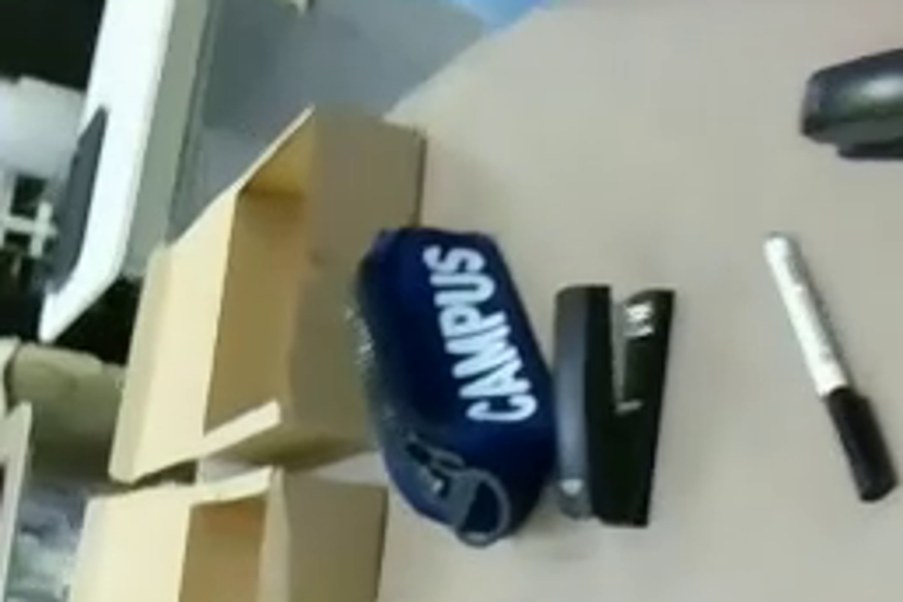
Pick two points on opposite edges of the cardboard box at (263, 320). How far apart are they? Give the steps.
Physical size ~ 26.1 cm
Opposite edges: (234, 455), (310, 113)
Apparent size = sqrt((310 - 234)**2 + (455 - 113)**2) = 350 px
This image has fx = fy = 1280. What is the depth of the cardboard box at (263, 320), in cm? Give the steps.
Distance from the camera = focal length * physical size / apparent size = 1280 * 26.1 / 350 = 95.5 cm
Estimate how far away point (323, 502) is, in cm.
87.9
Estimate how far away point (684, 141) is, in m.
0.62
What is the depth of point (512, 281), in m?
0.78
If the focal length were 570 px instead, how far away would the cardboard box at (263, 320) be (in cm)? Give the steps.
Distance from the camera = focal length * physical size / apparent size = 570 * 26.1 / 350 = 42.5 cm
